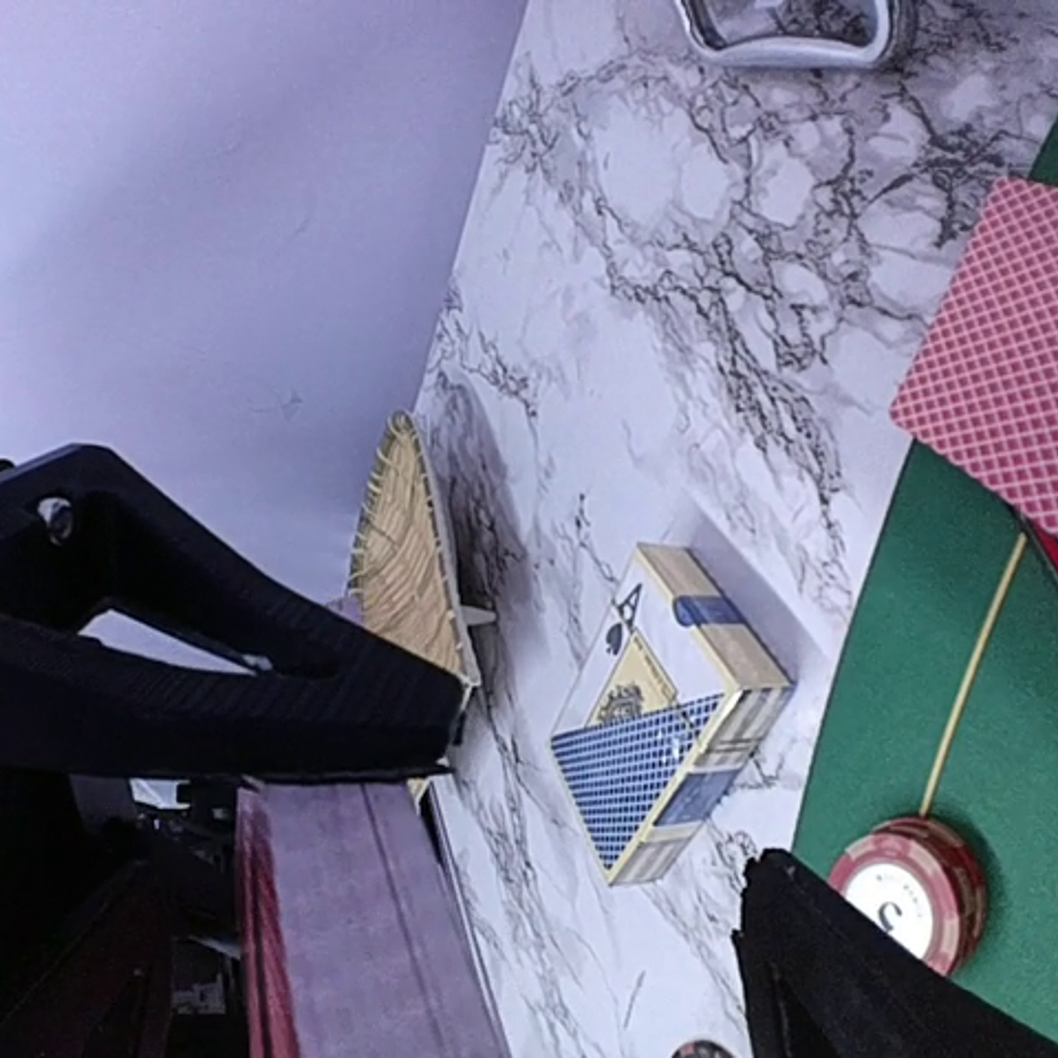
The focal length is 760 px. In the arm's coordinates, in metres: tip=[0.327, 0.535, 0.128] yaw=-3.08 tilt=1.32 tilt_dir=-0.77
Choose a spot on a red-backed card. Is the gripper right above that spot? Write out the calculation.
Red-backed card: at (1039, 386)
Spot straight below the gripper: (929, 825)
Gap right in the image: about 0.047 m
Gap up in the image: about 0.077 m
Image right, in the arm's axes = (cos(yaw), sin(yaw)) = (cos(-3.08), sin(-3.08)) = (-0.998, -0.062)
Image up, in the arm's axes = (-sin(yaw), cos(yaw)) = (0.062, -0.998)
Move = gap right * image right + gap up * image up = 0.047 * (-0.998, -0.062) + 0.077 * (0.062, -0.998) = (-0.042, -0.080) m
Target = tip + move = (0.327, 0.535) + (-0.042, -0.080) = (0.285, 0.455) m
Distance to move = sqrt((-0.042)^2 + (-0.080)^2) = 0.090 m
Lined up (within 0.02 m)? 0.090 >= 0.02, so no
